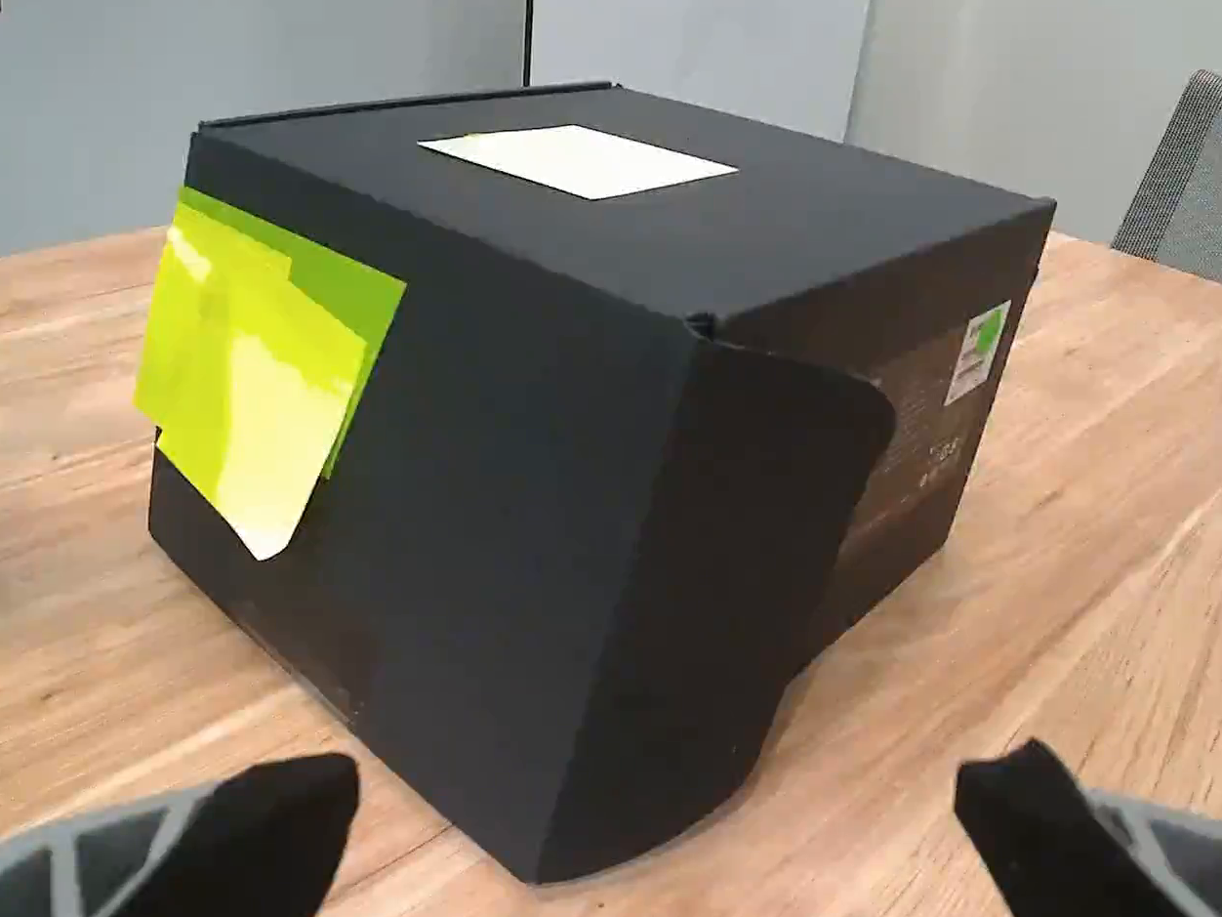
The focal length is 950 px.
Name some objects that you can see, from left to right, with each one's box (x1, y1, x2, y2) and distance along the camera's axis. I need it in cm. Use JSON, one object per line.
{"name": "yellow sticky note", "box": [136, 205, 368, 560], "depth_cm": 28.8}
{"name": "black cardboard box", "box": [149, 86, 1053, 881], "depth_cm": 20.1}

